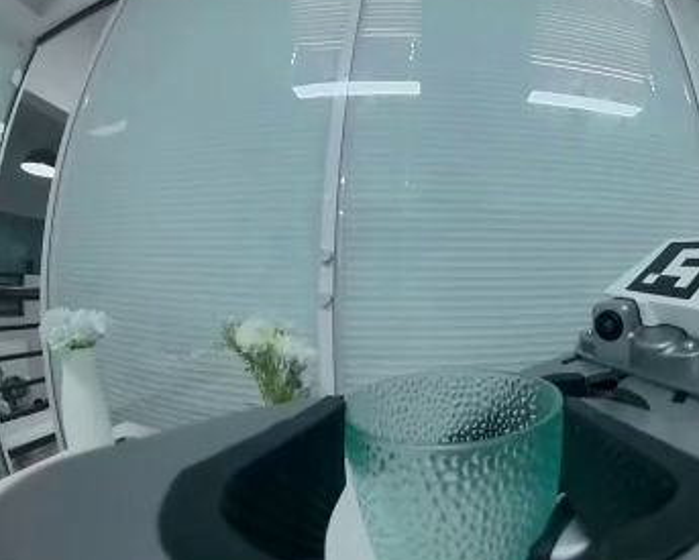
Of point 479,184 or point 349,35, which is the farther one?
point 349,35

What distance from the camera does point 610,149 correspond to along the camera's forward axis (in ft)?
1.849

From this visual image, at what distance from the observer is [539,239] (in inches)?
24.08

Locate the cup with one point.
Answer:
[455, 493]

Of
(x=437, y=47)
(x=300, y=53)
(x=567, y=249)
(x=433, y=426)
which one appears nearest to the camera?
(x=433, y=426)

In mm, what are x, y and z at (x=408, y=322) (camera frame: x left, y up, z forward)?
(-128, -97, 677)

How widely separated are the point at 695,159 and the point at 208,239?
1.407m

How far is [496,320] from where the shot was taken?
0.631 metres

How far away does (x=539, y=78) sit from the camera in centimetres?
61.2

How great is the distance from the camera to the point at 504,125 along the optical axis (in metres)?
0.635

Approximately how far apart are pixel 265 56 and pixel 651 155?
1146 mm

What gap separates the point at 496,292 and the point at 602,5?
3.500 ft

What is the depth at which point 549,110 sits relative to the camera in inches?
23.87

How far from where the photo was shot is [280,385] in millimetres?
536

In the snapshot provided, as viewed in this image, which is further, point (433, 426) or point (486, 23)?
point (486, 23)

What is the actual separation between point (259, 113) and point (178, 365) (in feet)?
2.234

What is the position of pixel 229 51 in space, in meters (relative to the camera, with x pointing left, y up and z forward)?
(0.408, 0.662, 0.820)

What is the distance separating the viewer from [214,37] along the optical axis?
2.753 ft
